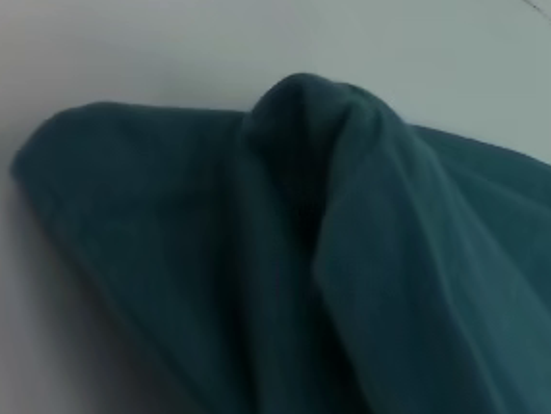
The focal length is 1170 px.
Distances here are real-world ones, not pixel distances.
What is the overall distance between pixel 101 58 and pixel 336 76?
0.08m

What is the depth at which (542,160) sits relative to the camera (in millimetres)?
361

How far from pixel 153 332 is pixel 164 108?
49 millimetres

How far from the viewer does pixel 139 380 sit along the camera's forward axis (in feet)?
0.72

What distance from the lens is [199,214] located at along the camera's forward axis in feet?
0.77

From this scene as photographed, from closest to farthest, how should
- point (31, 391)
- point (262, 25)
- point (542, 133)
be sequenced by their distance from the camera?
point (31, 391), point (262, 25), point (542, 133)

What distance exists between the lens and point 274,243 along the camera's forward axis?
0.23m

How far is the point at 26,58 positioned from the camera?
23.1 cm

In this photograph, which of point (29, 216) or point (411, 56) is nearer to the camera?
point (29, 216)

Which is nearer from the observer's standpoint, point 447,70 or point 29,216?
point 29,216

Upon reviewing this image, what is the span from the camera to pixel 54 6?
0.24 meters

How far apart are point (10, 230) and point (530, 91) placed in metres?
0.22

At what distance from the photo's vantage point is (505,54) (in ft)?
1.24

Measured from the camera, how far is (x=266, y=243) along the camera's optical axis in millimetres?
232

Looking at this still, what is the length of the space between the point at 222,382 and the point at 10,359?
0.04 meters

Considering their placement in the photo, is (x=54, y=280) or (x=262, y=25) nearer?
(x=54, y=280)

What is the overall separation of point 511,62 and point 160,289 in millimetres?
194

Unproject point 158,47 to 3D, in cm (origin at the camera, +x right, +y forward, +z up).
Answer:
(-2.5, 25.9, 3.5)

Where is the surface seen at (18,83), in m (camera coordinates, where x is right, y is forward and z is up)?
(-0.048, 0.228, 0.024)

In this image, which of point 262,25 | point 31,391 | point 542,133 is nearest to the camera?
point 31,391

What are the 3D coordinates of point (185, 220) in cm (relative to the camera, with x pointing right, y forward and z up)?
(-1.8, 23.3, -0.3)

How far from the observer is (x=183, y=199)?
23.5cm
